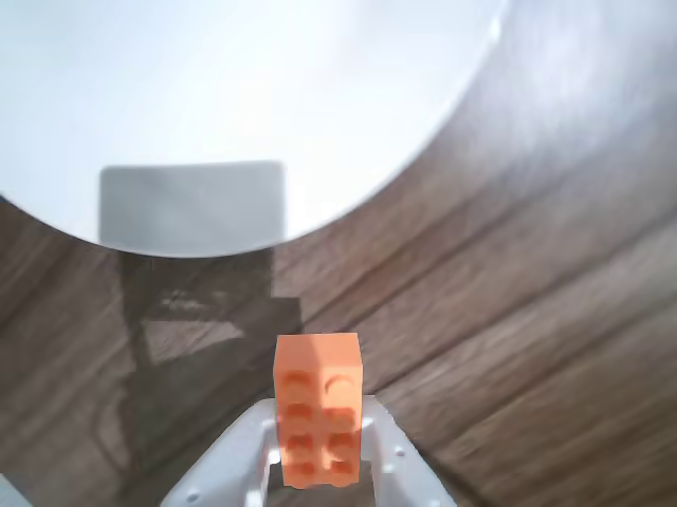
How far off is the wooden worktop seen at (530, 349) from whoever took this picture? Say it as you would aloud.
one hundred twenty-eight millimetres
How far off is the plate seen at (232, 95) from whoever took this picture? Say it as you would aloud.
one hundred sixteen millimetres
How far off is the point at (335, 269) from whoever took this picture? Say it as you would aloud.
one hundred thirty-four millimetres
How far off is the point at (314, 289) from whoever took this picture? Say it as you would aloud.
one hundred thirty-seven millimetres
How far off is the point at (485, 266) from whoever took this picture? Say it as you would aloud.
one hundred twenty-four millimetres
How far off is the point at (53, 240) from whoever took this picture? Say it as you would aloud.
one hundred fifty-three millimetres
